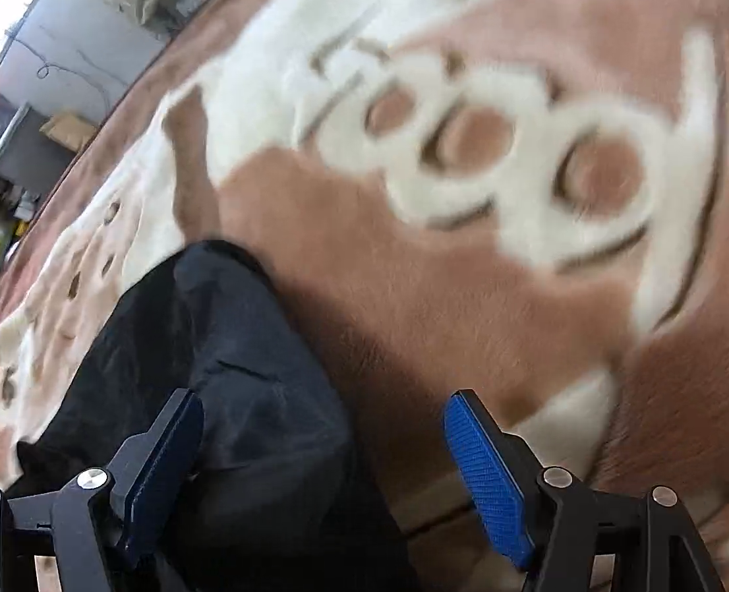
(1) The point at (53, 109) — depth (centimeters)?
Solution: 117.5cm
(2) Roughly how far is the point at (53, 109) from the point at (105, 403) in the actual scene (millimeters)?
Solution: 1692mm
